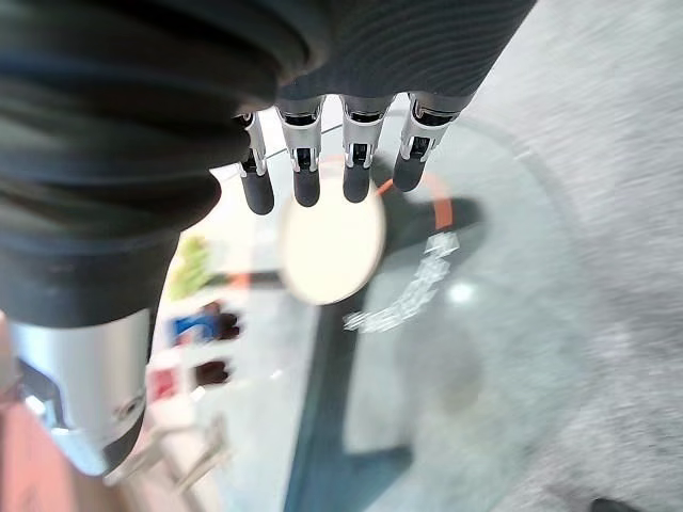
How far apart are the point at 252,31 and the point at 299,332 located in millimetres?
539

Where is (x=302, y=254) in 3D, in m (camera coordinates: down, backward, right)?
(-0.029, -0.481, -0.034)

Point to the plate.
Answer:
[330,250]

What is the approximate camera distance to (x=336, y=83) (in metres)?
0.081

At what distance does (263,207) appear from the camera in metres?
0.192

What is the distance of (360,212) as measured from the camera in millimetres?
431

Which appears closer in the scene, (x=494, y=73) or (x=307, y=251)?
(x=307, y=251)

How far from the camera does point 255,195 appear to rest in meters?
0.183

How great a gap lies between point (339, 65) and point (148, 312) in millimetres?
85

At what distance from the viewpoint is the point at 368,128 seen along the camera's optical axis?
4.93 inches

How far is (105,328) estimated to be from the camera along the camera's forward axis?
92mm

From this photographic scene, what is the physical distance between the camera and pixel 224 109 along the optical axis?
6.9 centimetres

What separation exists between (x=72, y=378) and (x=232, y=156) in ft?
0.262

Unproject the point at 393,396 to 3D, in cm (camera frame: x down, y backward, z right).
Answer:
(20.6, -57.3, 11.3)

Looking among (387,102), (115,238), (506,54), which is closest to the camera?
(115,238)

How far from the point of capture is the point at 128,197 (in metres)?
0.070

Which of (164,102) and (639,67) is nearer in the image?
(164,102)

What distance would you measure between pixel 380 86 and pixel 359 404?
1.772ft
